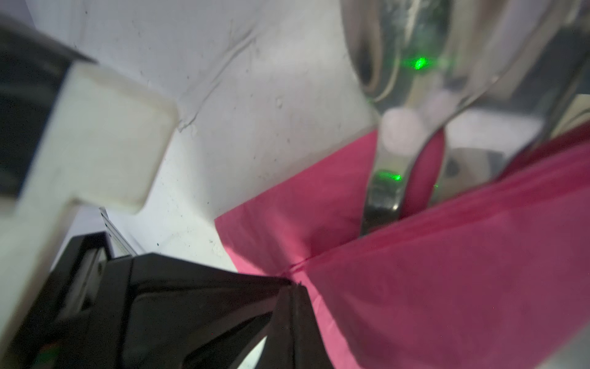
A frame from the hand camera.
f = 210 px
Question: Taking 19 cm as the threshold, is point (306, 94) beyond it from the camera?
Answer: No

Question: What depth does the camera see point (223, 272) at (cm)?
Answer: 10.5 cm

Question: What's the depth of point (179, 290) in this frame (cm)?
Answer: 8.5 cm

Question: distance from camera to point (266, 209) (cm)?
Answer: 11.3 cm

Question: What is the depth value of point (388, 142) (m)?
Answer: 0.065 m

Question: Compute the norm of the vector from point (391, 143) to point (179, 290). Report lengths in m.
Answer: 0.096 m

